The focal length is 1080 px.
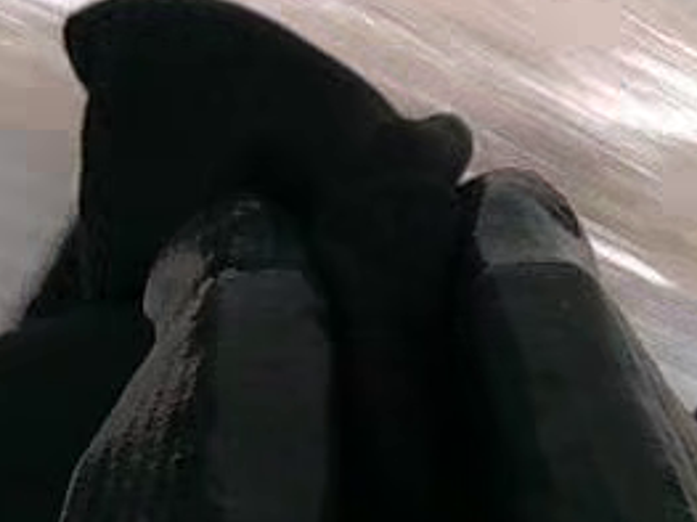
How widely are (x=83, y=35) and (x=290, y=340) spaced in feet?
0.20

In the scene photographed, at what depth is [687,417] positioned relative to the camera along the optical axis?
7.3 cm

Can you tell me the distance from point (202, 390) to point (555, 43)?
13.7 cm

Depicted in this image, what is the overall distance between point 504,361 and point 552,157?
0.13 meters

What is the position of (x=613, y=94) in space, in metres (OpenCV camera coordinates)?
(0.045, -0.029, 0.188)

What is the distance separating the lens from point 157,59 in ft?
0.35

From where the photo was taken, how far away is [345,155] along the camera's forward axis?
0.10 meters

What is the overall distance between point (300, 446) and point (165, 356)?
0.01 m

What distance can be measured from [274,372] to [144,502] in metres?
0.01

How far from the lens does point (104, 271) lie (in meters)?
0.10

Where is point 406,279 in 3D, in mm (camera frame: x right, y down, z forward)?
(4, 1, 81)

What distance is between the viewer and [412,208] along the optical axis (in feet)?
0.29

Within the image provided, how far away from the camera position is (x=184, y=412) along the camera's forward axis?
0.07 metres

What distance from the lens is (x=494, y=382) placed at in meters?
0.07

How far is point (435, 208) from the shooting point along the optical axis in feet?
0.29

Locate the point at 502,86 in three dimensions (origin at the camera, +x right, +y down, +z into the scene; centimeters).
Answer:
(2.7, -3.1, 19.1)

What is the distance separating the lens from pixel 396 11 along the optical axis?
0.19 metres

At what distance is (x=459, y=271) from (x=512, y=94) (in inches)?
4.60
